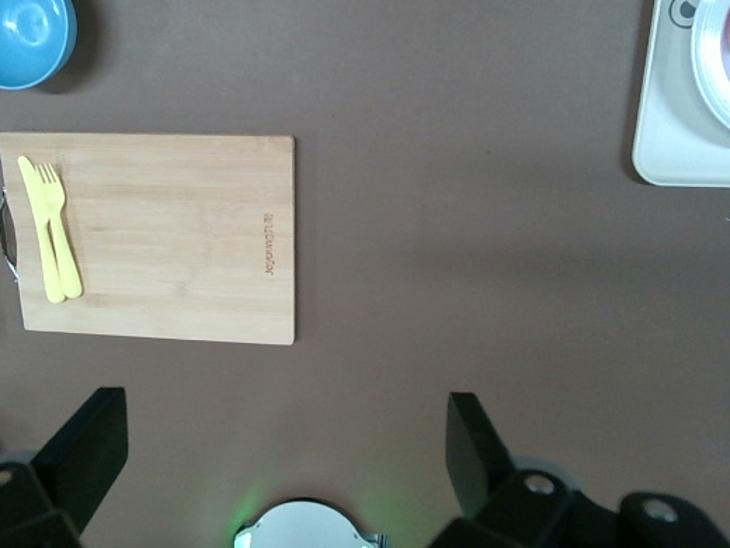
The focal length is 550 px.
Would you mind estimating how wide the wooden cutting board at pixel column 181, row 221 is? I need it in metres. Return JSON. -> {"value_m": 0.324}
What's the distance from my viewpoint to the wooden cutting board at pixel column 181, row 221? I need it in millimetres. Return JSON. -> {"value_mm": 604}
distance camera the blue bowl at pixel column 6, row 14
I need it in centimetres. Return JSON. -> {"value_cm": 56.1}
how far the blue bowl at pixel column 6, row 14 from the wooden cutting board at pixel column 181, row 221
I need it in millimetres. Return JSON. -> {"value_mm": 279}
